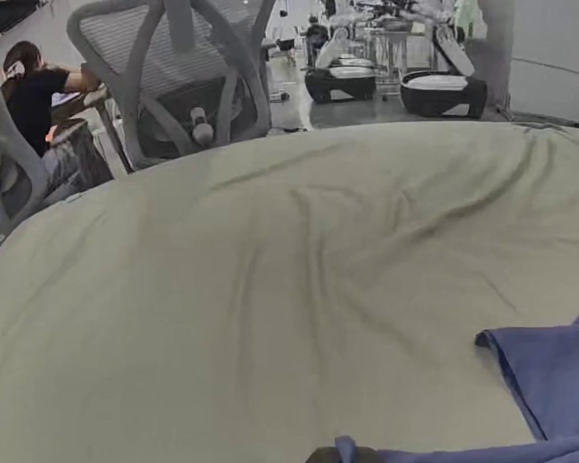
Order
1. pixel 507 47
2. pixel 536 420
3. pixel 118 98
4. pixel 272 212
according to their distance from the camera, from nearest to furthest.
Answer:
pixel 536 420 → pixel 272 212 → pixel 118 98 → pixel 507 47

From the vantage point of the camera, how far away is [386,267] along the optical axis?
1.084ft

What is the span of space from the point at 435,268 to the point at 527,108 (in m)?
3.093

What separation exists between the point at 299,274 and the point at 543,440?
272 millimetres

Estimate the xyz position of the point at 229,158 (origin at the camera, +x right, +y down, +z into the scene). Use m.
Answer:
(-0.131, -0.162, 0.713)

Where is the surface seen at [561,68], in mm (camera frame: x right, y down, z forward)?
(2270, -1666, 2094)

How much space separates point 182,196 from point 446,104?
8.155 feet

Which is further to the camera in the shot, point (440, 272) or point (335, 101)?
point (335, 101)

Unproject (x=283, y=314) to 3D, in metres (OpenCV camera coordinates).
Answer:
(-0.006, 0.076, 0.300)

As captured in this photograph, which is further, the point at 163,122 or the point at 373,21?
the point at 373,21

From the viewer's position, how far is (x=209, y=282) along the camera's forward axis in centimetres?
36.2

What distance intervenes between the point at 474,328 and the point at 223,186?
46.7 cm

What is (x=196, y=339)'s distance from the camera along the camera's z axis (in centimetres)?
29.4

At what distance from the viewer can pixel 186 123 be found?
89.7 centimetres

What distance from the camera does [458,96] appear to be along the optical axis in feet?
7.602

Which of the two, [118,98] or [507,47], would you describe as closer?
[118,98]

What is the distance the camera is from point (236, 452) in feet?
0.638

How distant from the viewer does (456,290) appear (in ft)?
0.938

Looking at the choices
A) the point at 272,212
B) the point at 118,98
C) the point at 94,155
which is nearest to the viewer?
the point at 272,212

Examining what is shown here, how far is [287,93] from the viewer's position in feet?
13.034

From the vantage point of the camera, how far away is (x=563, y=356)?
7.49 inches

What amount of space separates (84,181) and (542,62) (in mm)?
3345

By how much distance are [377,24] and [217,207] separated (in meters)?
3.280
